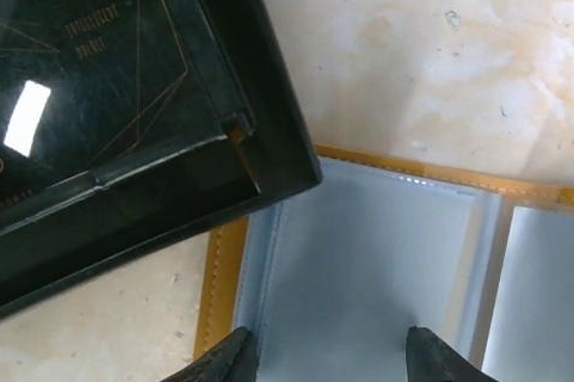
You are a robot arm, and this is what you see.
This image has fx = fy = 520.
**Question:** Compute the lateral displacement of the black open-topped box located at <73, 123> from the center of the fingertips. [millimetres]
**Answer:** About 72 millimetres left, I think.

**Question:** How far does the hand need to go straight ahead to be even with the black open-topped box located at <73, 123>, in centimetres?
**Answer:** Around 4.2 centimetres to go.

